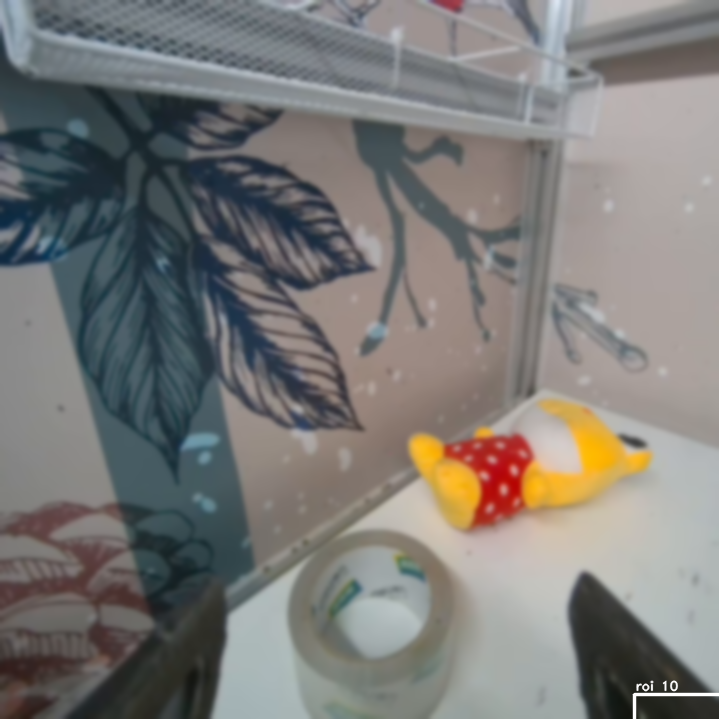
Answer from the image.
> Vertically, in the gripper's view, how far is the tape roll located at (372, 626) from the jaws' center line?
0.197 m down
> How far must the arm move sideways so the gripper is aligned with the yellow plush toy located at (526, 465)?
0.118 m to the right
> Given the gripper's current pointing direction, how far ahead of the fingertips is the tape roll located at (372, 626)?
0.115 m
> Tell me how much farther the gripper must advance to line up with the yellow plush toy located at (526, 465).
0.216 m
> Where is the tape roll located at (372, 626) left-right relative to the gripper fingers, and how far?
0.012 m to the left
